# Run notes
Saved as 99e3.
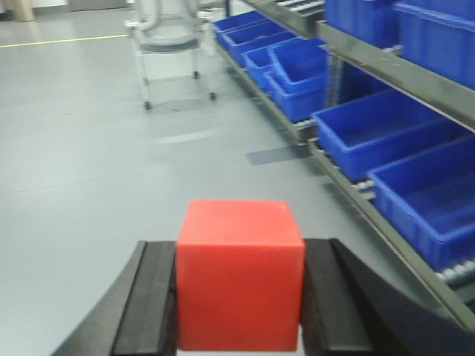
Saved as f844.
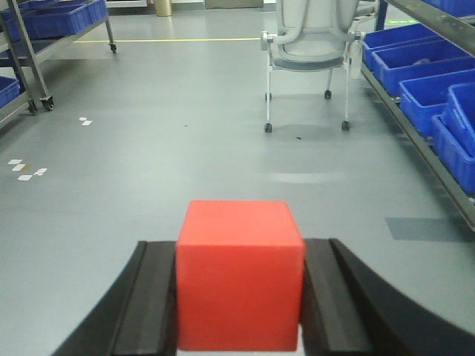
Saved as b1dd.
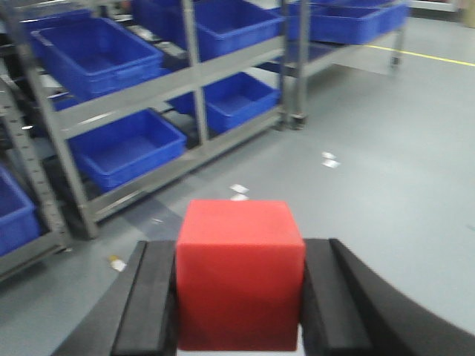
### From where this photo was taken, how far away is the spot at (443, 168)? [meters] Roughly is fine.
approx. 1.9m

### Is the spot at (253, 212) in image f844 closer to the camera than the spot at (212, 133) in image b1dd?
yep

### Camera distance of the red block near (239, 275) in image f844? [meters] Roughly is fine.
approx. 0.1m

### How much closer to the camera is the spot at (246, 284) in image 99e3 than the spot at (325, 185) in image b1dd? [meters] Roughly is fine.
1.7m

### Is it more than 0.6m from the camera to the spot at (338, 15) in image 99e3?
yep

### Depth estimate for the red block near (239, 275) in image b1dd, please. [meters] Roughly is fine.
approx. 0.1m

